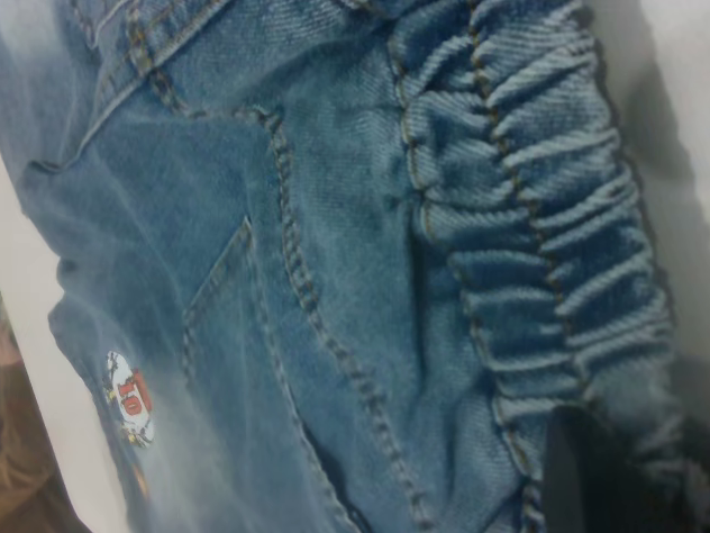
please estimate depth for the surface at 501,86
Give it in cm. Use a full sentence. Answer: The estimated depth of the surface at 501,86 from the camera is 12.7 cm.
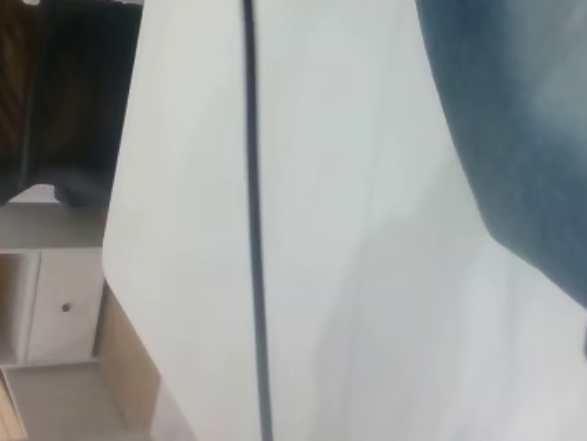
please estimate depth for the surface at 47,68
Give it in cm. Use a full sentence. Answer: The estimated depth of the surface at 47,68 from the camera is 191.8 cm.
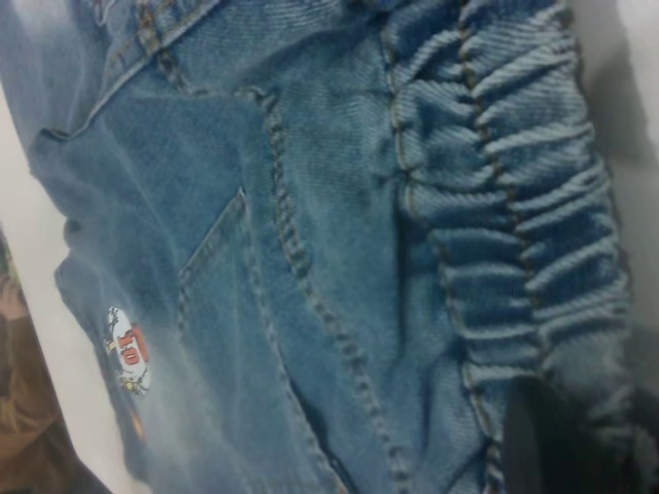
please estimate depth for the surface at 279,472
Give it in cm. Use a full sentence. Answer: The estimated depth of the surface at 279,472 from the camera is 24.8 cm.
